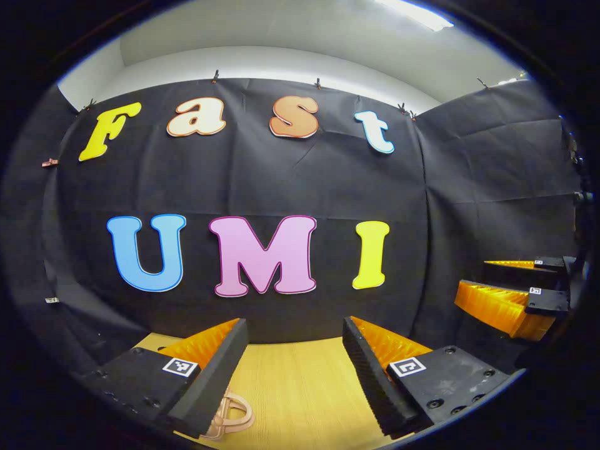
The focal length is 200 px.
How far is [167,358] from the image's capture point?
6.1 cm

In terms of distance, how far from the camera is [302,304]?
0.700 metres

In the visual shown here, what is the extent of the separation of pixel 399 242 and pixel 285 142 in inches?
25.94

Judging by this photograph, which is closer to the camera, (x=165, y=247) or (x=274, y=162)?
(x=165, y=247)

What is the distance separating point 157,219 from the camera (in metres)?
0.557

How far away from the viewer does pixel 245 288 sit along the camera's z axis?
64.1 centimetres

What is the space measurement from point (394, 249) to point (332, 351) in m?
0.556

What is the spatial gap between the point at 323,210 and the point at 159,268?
0.629m

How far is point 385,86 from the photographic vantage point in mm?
896

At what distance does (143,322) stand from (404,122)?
1.766m

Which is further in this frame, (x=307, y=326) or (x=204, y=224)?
(x=307, y=326)

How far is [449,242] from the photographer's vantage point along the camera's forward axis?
76.3cm

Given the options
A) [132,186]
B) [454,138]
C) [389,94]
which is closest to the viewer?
[132,186]

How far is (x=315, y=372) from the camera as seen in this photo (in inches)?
20.62

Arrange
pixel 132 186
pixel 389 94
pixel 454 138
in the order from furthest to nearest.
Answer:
1. pixel 389 94
2. pixel 454 138
3. pixel 132 186

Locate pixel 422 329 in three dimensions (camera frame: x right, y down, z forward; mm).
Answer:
(662, 638, 800)

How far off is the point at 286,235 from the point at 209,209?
275 millimetres

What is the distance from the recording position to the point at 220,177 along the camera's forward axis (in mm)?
624

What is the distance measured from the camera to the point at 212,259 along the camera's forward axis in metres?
0.611

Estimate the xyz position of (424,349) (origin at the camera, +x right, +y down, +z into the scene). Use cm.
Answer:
(7.0, 7.8, 7.4)

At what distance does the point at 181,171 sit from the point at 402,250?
3.130 feet

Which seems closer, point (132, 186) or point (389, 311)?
point (132, 186)

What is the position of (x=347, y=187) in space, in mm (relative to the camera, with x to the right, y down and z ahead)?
(182, -164, 748)
